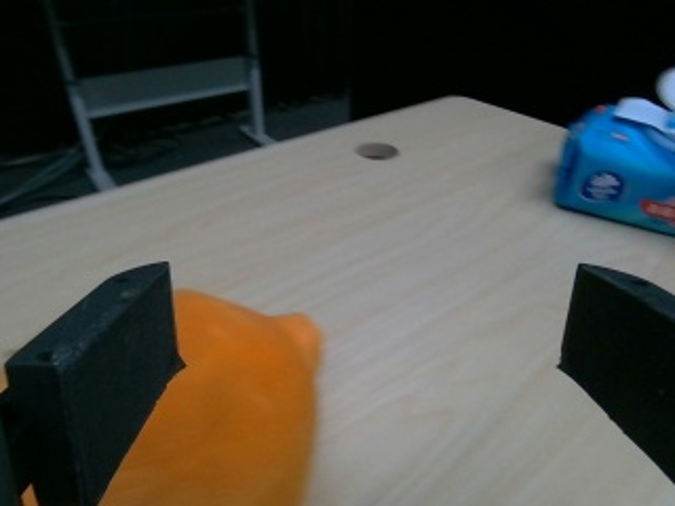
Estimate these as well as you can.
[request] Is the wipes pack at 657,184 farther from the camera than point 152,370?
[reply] Yes.
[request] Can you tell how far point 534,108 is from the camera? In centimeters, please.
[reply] Seen from the camera, point 534,108 lies at a depth of 99.4 centimeters.
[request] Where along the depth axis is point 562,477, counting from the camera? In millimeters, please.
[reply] Looking through the camera, point 562,477 is about 222 millimeters away.
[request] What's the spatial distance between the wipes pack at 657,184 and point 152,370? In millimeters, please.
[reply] Measured point to point, the wipes pack at 657,184 and point 152,370 are 421 millimeters apart.
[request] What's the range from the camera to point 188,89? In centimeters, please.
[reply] In camera coordinates, point 188,89 has a depth of 197.9 centimeters.
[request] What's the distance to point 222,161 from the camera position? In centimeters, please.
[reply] In this image, the depth of point 222,161 is roughly 49.6 centimeters.
